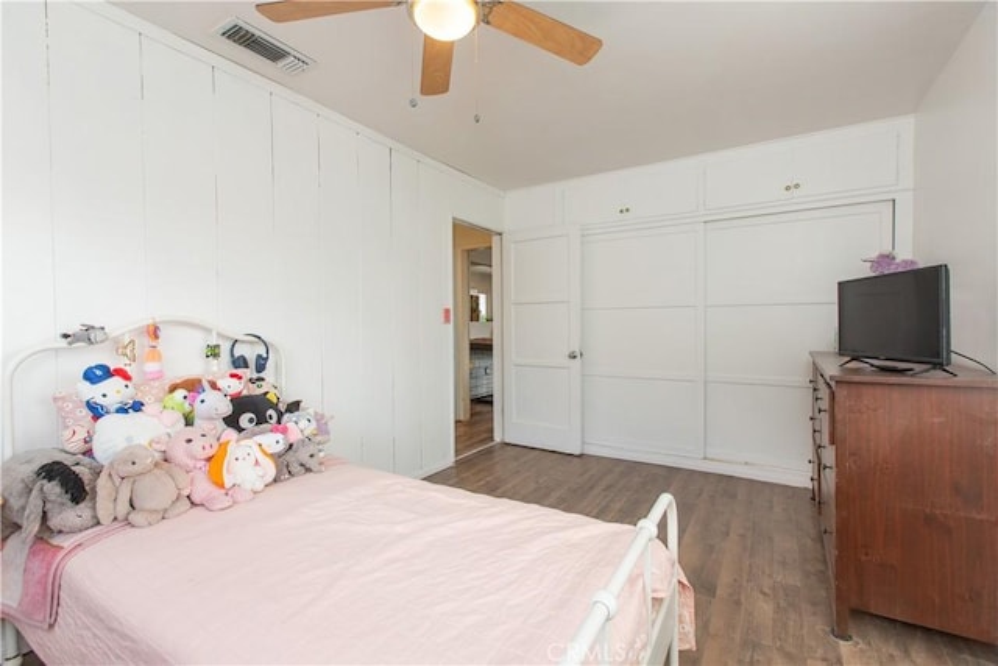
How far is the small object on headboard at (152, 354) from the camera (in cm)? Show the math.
Endpoints: (149, 322), (154, 380)
Physical size: about 24.6 cm
Size in the image = sqrt((154 - 149)^2 + (380 - 322)^2) = 58 px
Focal length: about 440 px
Depth = focal length * physical size / size in the image = 440 * 24.6 / 58 = 186.6 cm
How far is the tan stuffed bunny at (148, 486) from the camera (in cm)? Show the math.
Endpoints: (96, 486), (190, 486)
Physical size: about 31.0 cm
Size in the image = 190 - 96 = 94 px
Depth = focal length * physical size / size in the image = 440 * 31.0 / 94 = 145.1 cm
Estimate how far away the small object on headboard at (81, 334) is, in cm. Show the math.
Endpoints: (59, 334), (108, 334)
Physical size: about 18.6 cm
Size in the image = 108 - 59 = 49 px
Depth = focal length * physical size / size in the image = 440 * 18.6 / 49 = 167.0 cm
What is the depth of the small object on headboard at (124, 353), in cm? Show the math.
Endpoints: (130, 335), (130, 371)
Physical size: about 15.1 cm
Size in the image = 371 - 335 = 36 px
Depth = focal length * physical size / size in the image = 440 * 15.1 / 36 = 184.6 cm
